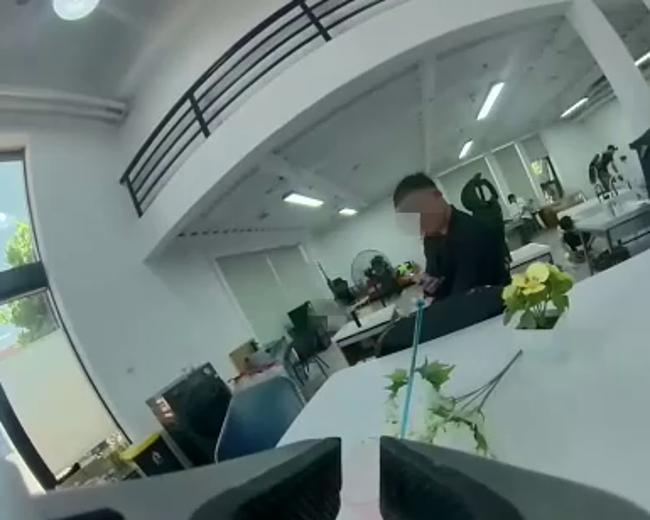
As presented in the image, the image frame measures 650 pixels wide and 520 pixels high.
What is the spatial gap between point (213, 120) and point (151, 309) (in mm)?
2254

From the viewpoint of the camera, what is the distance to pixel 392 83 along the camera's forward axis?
2457 millimetres

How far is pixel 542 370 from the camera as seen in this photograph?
26.9 cm

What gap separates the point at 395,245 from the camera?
554.5 cm

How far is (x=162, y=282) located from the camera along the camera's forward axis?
124.90 inches

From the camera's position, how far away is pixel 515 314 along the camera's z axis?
0.310 metres

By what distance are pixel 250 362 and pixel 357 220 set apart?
3718mm

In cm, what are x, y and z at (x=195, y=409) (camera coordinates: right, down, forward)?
(-121.4, 126.8, 193.9)

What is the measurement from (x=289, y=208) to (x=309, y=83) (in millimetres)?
2998

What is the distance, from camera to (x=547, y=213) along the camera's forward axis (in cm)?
395.0

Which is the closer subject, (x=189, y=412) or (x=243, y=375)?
(x=189, y=412)

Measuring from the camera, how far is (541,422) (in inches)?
7.51

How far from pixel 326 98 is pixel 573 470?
2.457m

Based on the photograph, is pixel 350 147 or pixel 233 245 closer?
pixel 350 147

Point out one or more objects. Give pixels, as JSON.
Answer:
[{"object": "stick", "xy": [411, 372]}]

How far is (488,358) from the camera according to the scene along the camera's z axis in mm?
378

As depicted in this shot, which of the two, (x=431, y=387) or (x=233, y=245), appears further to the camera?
(x=233, y=245)

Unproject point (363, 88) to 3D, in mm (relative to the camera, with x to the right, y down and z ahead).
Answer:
(326, -1679, 2330)
